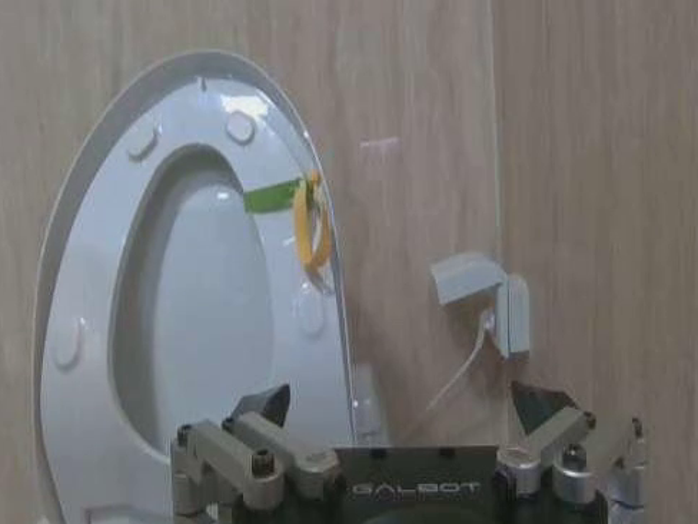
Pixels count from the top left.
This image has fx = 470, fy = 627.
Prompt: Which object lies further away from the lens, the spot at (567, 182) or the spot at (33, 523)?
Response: the spot at (33, 523)

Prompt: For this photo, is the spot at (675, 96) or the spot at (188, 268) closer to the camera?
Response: the spot at (675, 96)

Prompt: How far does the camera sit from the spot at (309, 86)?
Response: around 89.8 centimeters

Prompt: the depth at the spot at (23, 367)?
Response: around 94.9 centimeters

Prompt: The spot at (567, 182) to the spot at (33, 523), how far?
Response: around 108.0 centimeters

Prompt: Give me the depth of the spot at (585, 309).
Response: around 56.9 centimeters

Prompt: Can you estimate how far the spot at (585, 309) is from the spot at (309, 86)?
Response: around 58.2 centimeters

